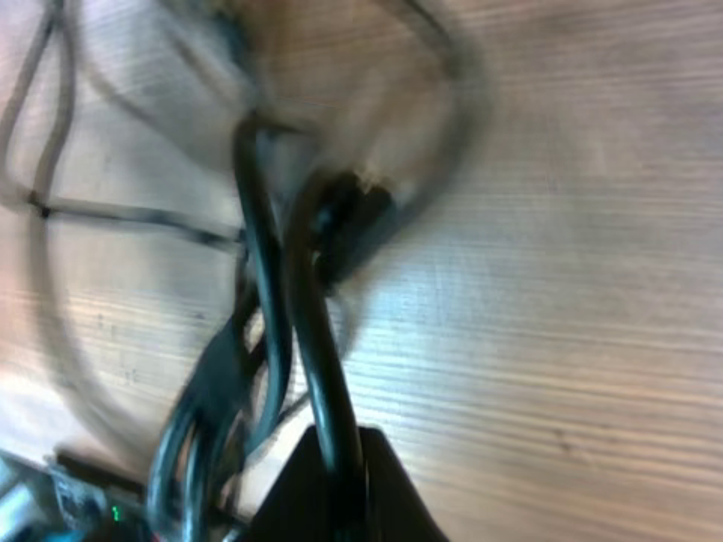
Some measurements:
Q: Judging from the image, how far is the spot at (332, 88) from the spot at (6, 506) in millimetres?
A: About 2622 millimeters, straight-line.
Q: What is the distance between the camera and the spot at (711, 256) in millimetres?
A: The spot at (711, 256) sits about 165 millimeters away.
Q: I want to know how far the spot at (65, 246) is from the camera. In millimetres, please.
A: Maybe 330 millimeters.
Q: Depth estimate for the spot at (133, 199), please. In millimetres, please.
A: Close to 275 millimeters.
